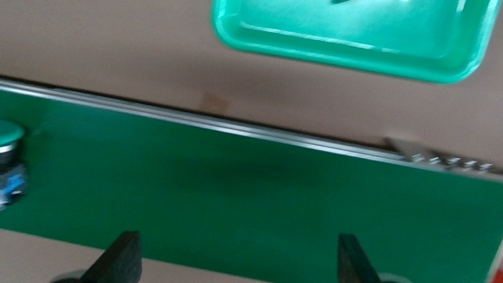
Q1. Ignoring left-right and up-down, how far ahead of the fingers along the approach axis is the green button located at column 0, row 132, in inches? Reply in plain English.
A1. The green button located at column 0, row 132 lies ahead of the gripper tips, along the gripper axis, by 5.4in.

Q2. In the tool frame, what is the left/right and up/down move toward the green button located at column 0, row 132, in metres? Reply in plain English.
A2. The in-plane displacement from the gripper axis to the green button located at column 0, row 132 amounts to 0.221m left and 0.034m up.

